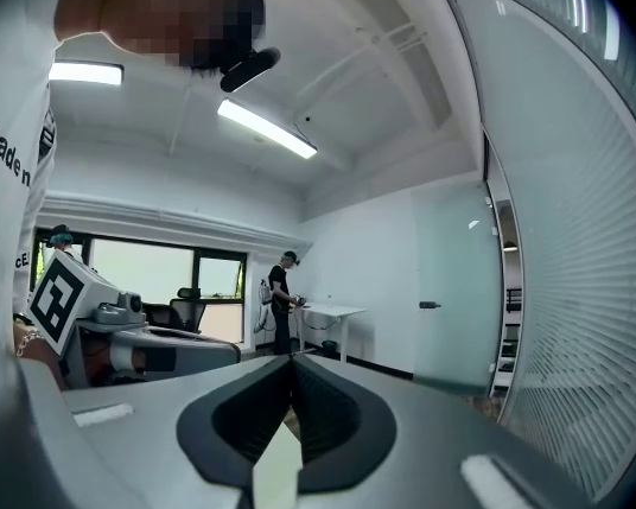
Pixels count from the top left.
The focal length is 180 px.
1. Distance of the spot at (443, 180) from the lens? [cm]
That's 184.2 cm.
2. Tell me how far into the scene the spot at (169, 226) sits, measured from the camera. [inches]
Approximately 71.3 in.
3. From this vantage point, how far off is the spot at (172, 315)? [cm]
Roughly 72.5 cm from the viewpoint.
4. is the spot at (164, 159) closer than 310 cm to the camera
yes
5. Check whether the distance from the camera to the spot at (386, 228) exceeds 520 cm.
no
